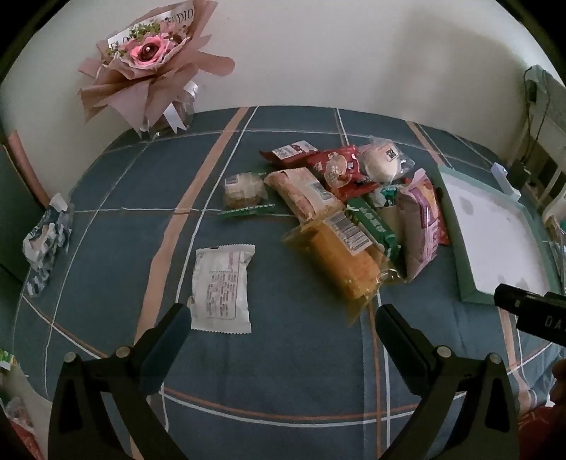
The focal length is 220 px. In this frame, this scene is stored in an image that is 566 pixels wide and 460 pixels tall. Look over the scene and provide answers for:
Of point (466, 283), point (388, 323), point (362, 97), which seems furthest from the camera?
point (362, 97)

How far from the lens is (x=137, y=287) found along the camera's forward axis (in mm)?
204

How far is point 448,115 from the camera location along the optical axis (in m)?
0.408

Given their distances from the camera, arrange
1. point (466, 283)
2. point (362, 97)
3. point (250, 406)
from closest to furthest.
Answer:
point (250, 406), point (466, 283), point (362, 97)

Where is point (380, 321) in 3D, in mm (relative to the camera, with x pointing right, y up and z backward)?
(49, -39, -95)

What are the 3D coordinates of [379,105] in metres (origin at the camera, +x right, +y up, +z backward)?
(0.253, 0.358, -0.442)

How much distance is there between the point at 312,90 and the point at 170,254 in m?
0.489

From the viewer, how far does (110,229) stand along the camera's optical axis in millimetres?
256

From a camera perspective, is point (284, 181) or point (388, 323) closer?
point (388, 323)

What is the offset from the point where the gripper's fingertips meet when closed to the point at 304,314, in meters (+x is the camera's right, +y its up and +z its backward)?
(0.021, -0.030, -0.059)

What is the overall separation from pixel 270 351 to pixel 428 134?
23.52 inches

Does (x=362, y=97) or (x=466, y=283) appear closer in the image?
(x=466, y=283)

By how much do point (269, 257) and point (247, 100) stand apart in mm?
459

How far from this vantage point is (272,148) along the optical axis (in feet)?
1.139

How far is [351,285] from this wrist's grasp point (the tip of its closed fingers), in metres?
0.073

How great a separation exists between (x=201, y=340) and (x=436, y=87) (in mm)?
724

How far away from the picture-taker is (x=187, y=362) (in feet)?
0.531

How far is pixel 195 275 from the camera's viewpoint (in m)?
0.196

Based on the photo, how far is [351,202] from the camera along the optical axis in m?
0.222

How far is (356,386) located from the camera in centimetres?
14.8

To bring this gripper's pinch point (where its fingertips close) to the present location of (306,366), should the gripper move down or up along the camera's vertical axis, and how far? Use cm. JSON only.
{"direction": "down", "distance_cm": 7.0}

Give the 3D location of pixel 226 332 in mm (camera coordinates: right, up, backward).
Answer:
(-51, -82, -181)

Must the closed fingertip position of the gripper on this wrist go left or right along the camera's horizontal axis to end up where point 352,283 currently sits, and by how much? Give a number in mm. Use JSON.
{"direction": "right", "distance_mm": 59}

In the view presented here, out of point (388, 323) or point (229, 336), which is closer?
point (388, 323)

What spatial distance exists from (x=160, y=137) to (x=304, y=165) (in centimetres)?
37.0

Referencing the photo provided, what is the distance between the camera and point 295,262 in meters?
0.221

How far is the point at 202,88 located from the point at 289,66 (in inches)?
9.13
